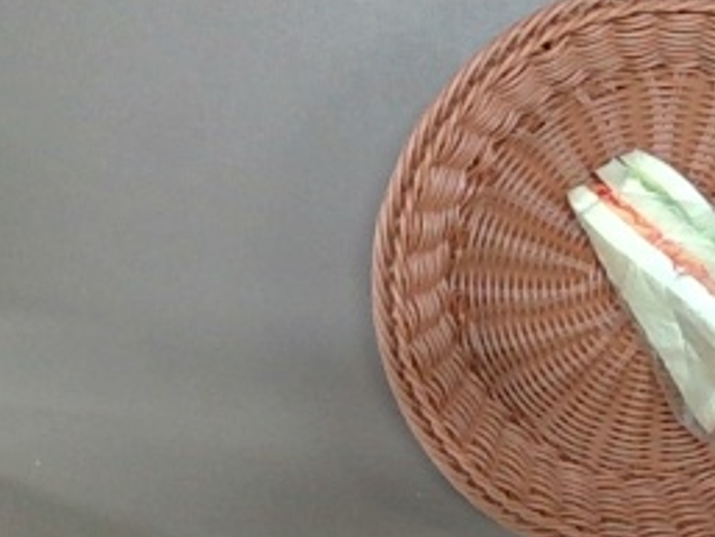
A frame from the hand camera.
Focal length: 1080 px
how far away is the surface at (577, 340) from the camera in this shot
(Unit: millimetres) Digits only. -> 566
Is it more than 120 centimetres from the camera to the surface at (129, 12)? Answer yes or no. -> No.
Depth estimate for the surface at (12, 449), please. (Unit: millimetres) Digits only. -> 628
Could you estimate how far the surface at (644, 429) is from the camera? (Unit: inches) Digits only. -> 22
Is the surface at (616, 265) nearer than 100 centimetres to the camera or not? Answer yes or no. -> Yes.
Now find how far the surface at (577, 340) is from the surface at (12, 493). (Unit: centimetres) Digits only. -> 33
